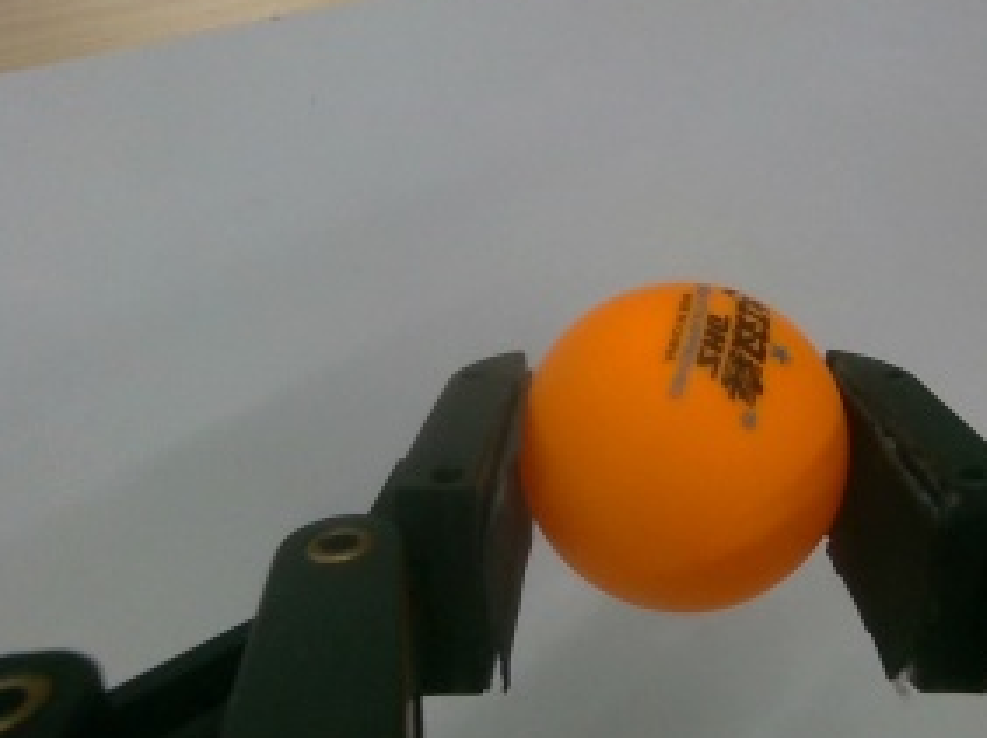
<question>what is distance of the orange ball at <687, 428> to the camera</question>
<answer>about 7.0 centimetres</answer>
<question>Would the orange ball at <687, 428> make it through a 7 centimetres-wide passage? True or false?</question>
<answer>true</answer>
